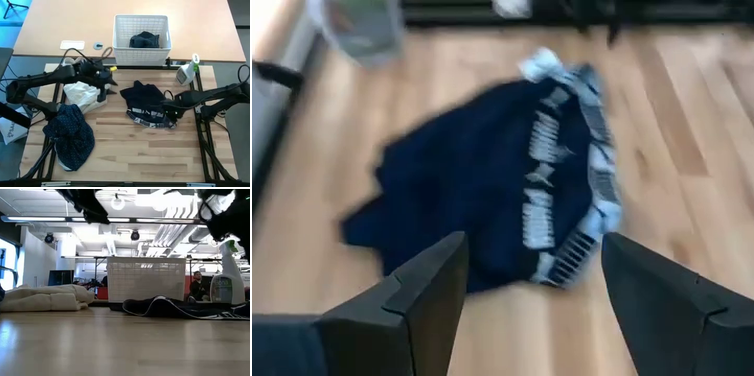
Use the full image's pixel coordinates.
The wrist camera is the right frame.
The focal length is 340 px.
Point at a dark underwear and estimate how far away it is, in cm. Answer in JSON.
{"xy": [484, 199], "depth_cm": 37.4}
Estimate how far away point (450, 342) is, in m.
0.087
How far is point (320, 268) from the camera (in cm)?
35.6
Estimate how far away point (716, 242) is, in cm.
37.4
